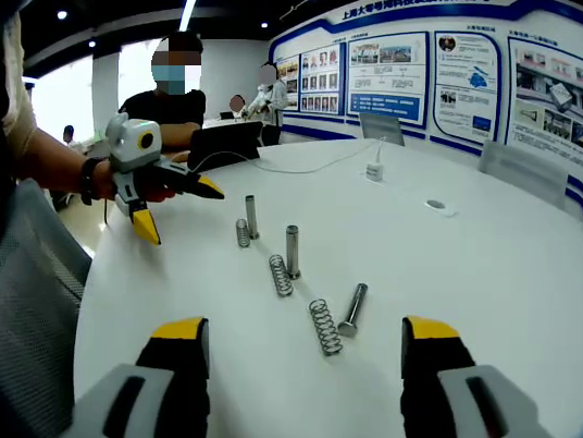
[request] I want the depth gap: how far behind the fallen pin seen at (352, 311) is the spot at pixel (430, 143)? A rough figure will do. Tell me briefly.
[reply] Close to 1.70 meters.
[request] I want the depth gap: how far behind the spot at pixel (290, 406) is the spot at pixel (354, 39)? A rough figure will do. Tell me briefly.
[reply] Close to 2.07 meters.
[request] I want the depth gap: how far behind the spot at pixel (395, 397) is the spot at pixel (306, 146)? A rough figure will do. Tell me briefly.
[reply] Close to 0.77 meters.
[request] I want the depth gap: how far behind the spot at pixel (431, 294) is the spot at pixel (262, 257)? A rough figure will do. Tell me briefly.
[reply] Close to 0.07 meters.
